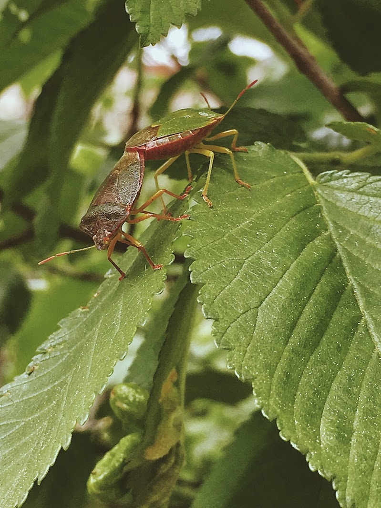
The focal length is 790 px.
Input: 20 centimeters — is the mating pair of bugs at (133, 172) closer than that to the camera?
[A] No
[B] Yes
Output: [B]
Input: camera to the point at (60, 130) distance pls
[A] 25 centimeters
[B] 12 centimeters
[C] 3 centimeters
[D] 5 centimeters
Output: [B]
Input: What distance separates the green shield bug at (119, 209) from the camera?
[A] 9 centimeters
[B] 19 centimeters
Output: [A]
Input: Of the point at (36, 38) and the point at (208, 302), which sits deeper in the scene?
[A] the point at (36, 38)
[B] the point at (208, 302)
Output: [A]
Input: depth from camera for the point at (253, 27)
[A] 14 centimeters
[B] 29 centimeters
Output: [A]
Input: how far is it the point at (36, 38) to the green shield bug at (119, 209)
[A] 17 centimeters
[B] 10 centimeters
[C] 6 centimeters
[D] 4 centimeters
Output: [C]
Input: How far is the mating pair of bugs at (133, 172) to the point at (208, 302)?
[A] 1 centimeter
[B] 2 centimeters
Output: [B]
